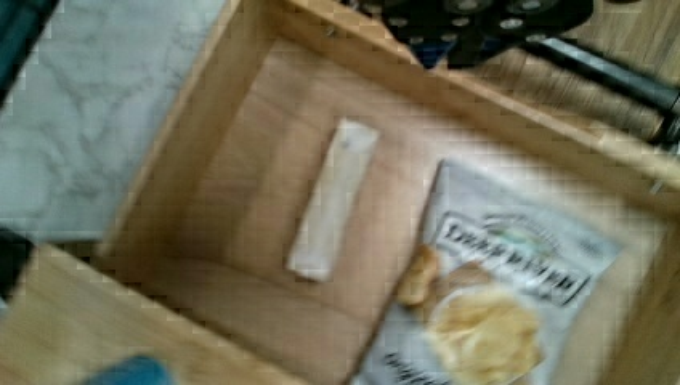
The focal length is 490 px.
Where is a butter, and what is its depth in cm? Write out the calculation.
Pixel: (332, 199)
Edges: (305, 278), (359, 124)
Size in pixels = √((359 − 305)² + (278 − 124)²) = 163 px
Real size ≈ 11.8 cm
Distance = focal length × real size / size in pixels = 490 × 11.8 / 163 = 35.5 cm
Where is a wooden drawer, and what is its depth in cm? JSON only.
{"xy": [199, 119], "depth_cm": 34.2}
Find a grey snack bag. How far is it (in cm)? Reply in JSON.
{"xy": [497, 276], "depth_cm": 33.4}
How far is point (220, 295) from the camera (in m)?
0.386
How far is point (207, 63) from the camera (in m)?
0.317
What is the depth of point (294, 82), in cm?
39.6
